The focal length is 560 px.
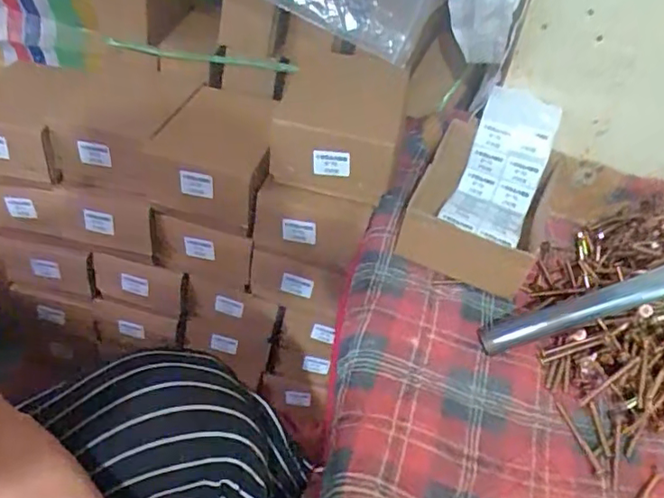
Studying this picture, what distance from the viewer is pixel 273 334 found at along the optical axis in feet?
2.676

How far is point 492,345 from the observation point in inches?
20.74

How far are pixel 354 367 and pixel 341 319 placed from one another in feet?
0.217

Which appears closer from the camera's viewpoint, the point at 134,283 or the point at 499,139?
the point at 499,139

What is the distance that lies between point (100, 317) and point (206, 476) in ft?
1.854

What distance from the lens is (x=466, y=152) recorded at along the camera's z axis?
70.3 cm

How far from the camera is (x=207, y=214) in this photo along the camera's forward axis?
67.2cm

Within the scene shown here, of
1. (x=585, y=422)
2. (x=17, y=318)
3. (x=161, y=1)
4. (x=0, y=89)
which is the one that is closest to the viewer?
(x=585, y=422)

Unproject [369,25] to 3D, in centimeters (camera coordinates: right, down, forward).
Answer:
(4.6, -27.5, 69.5)

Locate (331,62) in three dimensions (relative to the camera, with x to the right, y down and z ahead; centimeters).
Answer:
(-0.1, -24.7, 74.5)

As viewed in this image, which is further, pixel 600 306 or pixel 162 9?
pixel 162 9

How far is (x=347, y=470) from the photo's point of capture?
416 mm

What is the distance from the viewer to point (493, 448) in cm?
45.1

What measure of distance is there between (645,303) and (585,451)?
153 mm

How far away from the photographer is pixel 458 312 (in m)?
0.562

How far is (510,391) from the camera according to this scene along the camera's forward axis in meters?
0.501

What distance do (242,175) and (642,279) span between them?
1.365 feet

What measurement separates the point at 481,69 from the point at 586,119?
146 mm

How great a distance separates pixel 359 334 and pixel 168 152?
1.050 feet

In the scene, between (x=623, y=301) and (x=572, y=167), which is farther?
(x=572, y=167)

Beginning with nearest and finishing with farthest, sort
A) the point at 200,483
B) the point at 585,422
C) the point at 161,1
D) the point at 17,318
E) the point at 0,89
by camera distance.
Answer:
the point at 200,483
the point at 585,422
the point at 161,1
the point at 17,318
the point at 0,89

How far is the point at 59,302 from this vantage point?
2.722ft

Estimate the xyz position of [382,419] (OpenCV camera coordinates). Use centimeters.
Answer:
(4.0, 13.5, 44.7)
